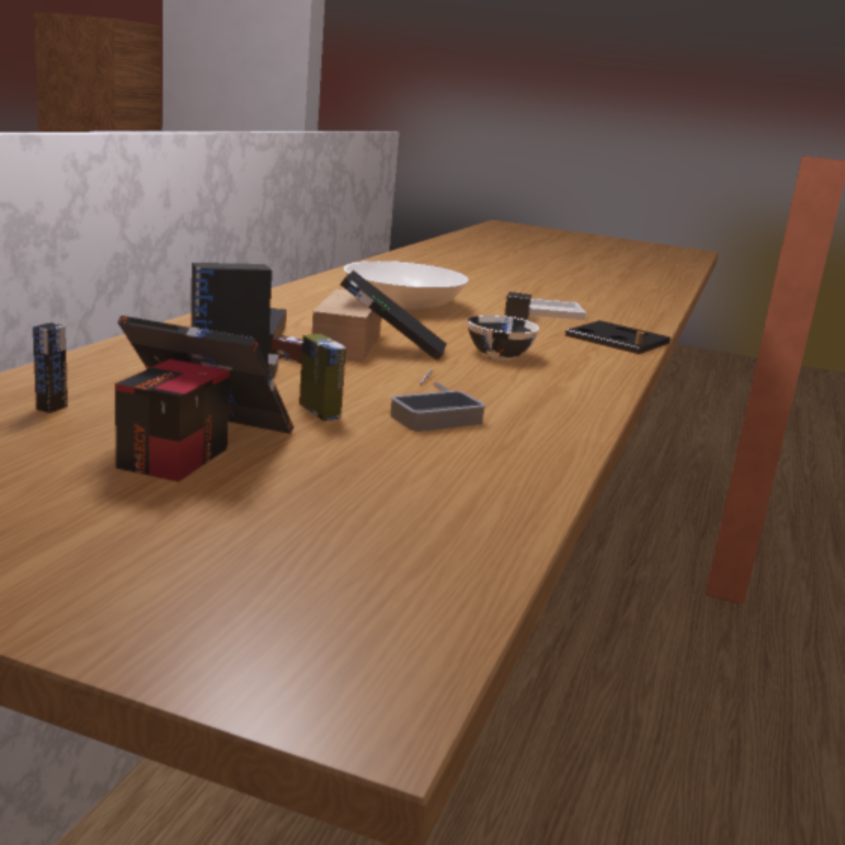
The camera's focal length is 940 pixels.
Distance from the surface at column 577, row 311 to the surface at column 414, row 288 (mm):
249 millimetres
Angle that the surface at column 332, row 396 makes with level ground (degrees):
90 degrees
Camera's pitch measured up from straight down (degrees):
71 degrees
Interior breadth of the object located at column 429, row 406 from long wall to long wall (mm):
40 millimetres
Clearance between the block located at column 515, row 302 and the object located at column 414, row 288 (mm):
55 millimetres
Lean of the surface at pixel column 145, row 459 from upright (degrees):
0 degrees
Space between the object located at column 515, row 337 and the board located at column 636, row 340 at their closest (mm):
119 millimetres
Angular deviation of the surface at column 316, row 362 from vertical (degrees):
0 degrees
